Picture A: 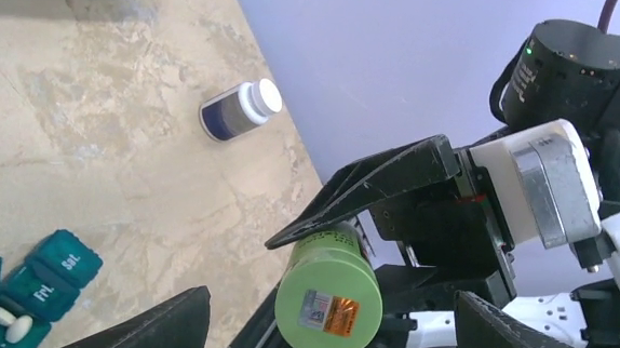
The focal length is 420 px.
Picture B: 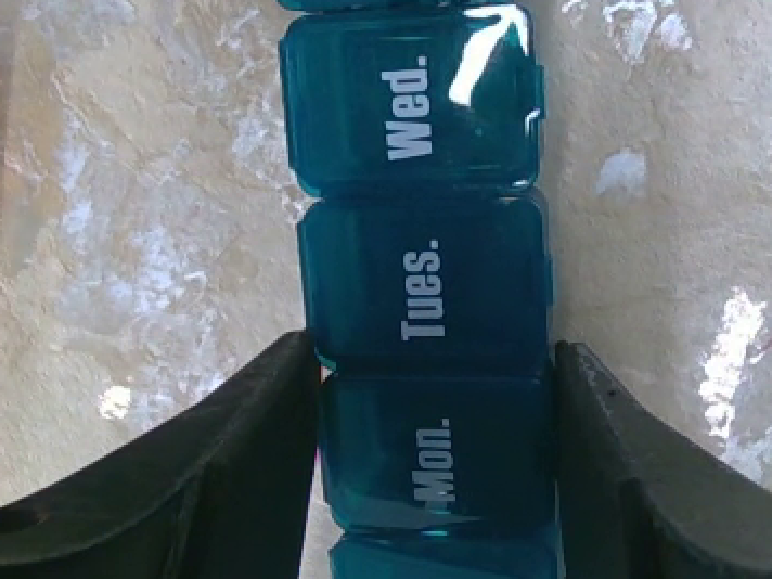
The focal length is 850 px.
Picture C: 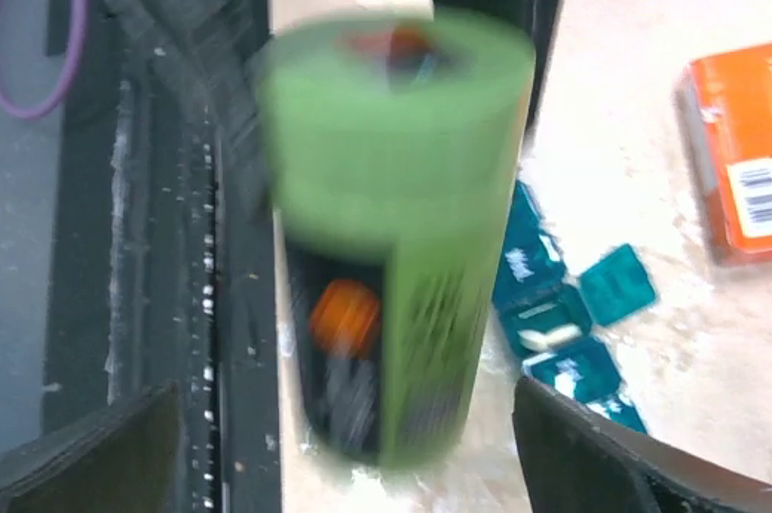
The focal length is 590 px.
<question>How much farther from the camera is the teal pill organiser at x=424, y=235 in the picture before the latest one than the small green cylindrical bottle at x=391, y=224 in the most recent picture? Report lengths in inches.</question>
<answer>0.8</answer>
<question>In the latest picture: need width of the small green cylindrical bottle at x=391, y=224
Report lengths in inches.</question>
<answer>1.9</answer>
